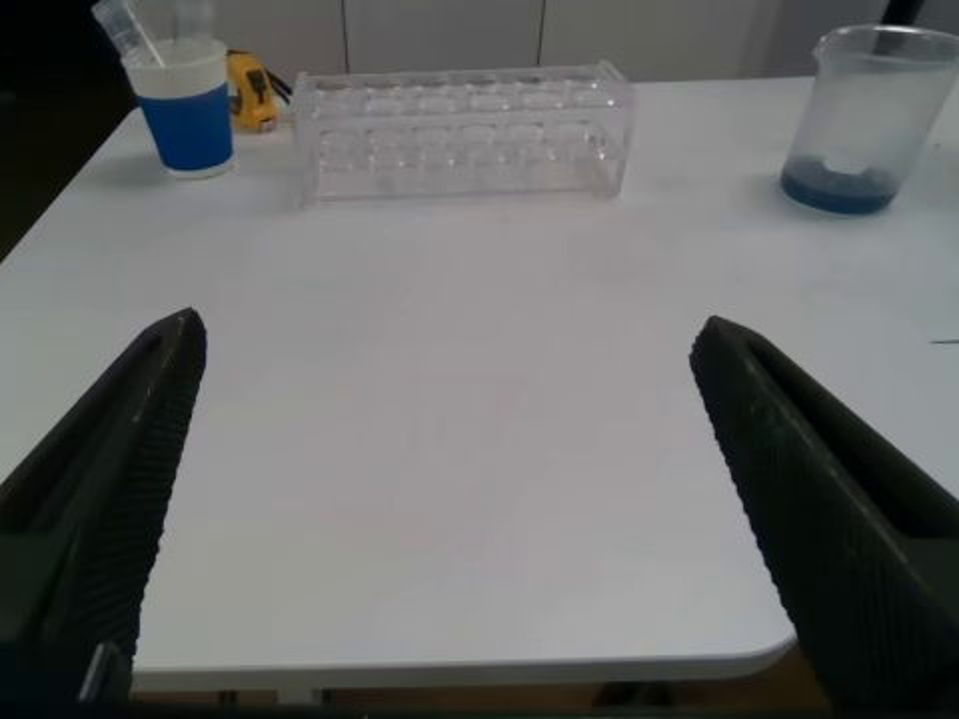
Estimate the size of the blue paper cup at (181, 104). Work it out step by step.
True size ≈ 10.0 cm
Edge pixels: (172, 42), (192, 178)
Size in the image = √((192 − 172)² + (178 − 42)²) = 137 px
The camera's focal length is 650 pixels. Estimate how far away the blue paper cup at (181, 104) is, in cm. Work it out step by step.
Distance from the camera = focal length × true size ÷ size in the image = 650 × 10.0 ÷ 137 = 47.4 cm
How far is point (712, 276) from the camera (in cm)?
39.3
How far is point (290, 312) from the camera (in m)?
0.382
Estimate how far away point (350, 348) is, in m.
0.353
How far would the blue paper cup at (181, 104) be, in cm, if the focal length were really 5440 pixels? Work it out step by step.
Distance from the camera = focal length × true size ÷ size in the image = 5440 × 10.0 ÷ 137 = 397.1 cm
